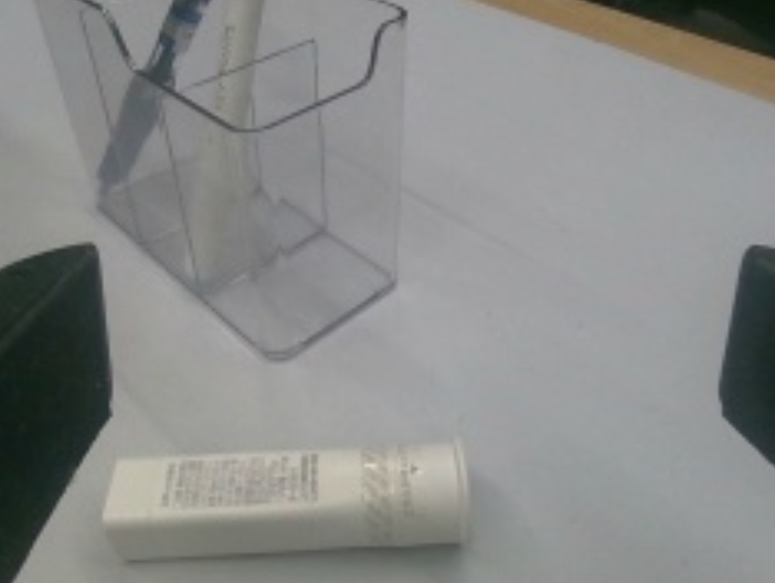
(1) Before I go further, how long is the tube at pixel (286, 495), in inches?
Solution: About 3.5 in
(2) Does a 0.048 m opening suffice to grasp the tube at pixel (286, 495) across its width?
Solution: Yep
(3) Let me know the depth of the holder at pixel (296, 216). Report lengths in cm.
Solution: About 20.8 cm
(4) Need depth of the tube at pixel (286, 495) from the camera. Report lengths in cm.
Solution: About 17.3 cm
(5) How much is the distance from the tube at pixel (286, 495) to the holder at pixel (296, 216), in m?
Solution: About 0.076 m
